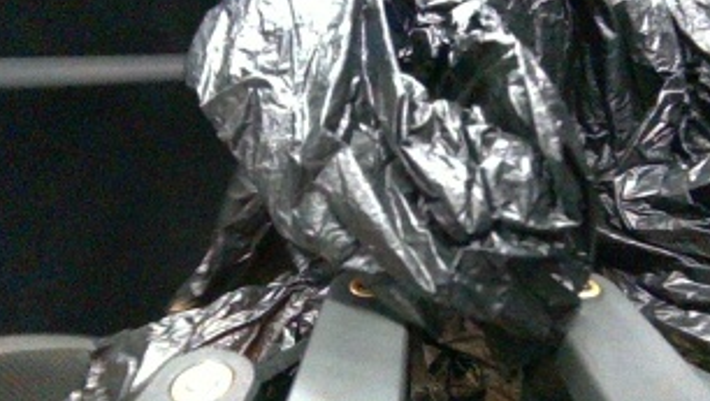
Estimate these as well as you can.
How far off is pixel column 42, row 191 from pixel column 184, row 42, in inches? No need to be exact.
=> approx. 19 in
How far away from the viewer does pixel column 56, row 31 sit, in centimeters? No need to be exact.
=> approx. 113 cm
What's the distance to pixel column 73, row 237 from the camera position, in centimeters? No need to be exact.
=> approx. 122 cm
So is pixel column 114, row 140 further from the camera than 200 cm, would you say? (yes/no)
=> no
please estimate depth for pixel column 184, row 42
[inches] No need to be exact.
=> approx. 53 in
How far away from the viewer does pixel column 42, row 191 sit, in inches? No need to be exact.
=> approx. 46 in
